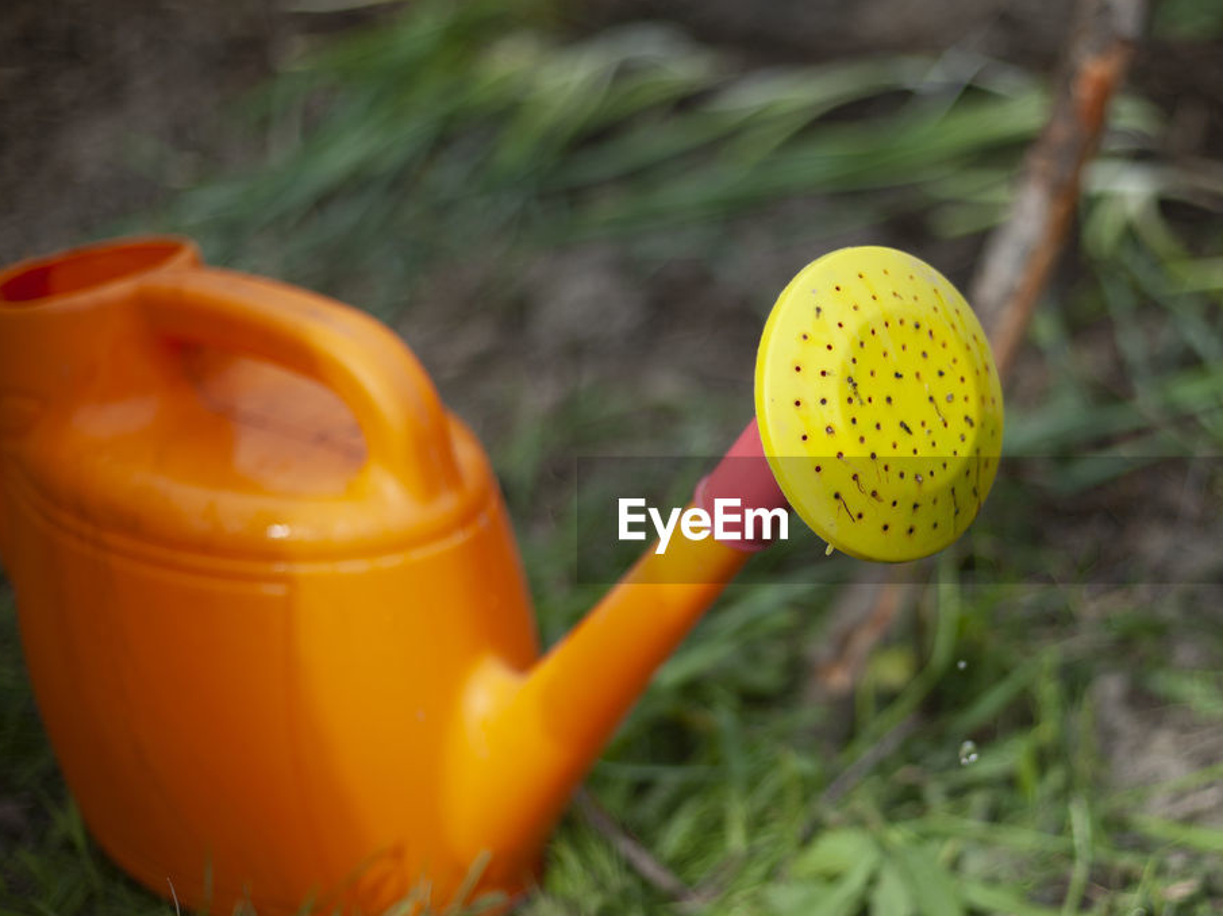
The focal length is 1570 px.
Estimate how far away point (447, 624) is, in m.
0.633
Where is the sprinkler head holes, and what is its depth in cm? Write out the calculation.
Location: (879, 404)
Opposite edges: (847, 249), (910, 557)
Apparent span = √((910 - 847)² + (557 - 249)²) = 314 px
True span ≈ 10.6 cm
Distance from the camera = focal length · true span / apparent span = 1570 · 10.6 / 314 = 53.0 cm
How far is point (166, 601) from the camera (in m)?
0.608
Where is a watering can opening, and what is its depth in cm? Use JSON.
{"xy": [88, 269], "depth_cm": 67.4}
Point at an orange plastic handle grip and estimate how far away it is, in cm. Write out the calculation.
Location: (319, 361)
Opposite edges: (168, 270), (452, 443)
Apparent span = √((452 - 168)² + (443 - 270)²) = 333 px
True span ≈ 12.9 cm
Distance from the camera = focal length · true span / apparent span = 1570 · 12.9 / 333 = 60.8 cm
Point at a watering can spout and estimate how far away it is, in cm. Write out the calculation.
Location: (804, 450)
Opposite edges: (452, 841), (965, 306)
Apparent span = √((965 - 452)² + (841 - 306)²) = 741 px
True span ≈ 26.0 cm
Distance from the camera = focal length · true span / apparent span = 1570 · 26.0 / 741 = 55.1 cm
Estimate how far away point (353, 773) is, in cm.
63.3
